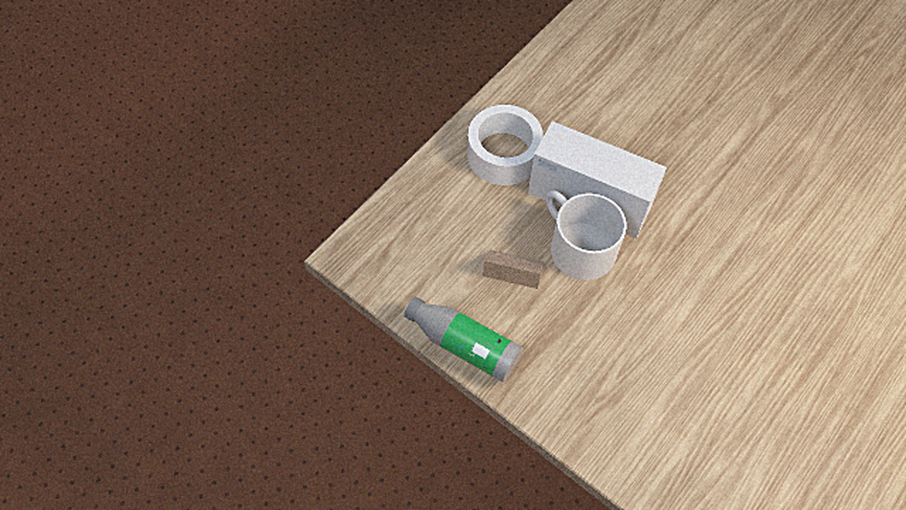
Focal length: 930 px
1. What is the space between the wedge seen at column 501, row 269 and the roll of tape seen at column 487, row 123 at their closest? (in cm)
10.4
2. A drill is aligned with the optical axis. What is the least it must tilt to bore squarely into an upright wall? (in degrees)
62
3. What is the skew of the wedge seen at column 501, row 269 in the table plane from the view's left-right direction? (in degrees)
14
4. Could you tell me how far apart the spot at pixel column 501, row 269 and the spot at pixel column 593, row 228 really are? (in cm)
15.3
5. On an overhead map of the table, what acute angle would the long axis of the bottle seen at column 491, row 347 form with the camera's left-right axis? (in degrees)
31
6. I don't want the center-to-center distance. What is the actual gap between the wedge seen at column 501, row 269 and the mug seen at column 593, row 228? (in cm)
1.3
